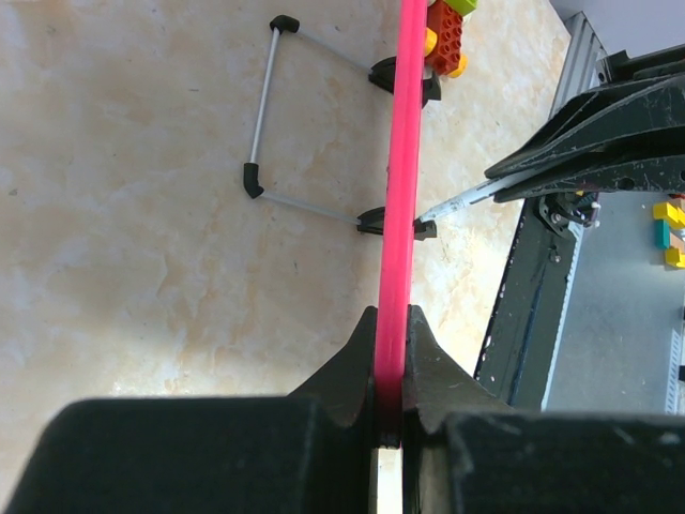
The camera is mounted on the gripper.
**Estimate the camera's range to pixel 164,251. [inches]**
12.4

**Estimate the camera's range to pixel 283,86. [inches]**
15.0

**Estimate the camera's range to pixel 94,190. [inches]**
11.6

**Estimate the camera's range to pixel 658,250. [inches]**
31.2

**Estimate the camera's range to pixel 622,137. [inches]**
8.7

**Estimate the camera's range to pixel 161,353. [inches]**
12.0

